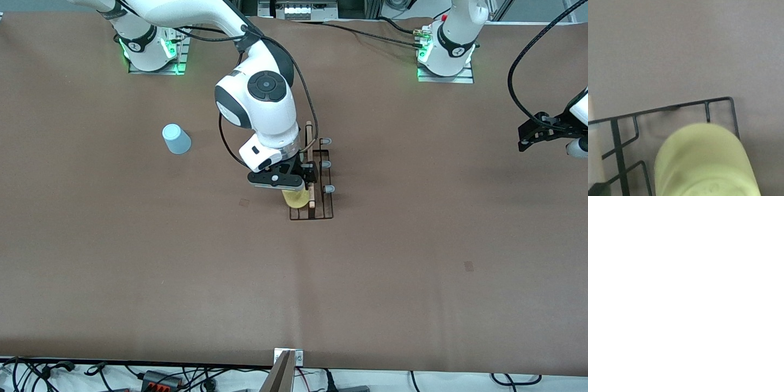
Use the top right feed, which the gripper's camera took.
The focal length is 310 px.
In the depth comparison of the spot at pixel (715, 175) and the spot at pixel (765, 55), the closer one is the spot at pixel (715, 175).
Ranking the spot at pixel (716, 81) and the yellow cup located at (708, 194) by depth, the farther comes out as the spot at pixel (716, 81).
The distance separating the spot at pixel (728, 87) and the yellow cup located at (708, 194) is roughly 0.168 metres.
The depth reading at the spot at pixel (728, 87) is 0.316 metres.
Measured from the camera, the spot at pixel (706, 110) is 0.320 metres away.
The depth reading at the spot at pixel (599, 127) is 0.351 metres.
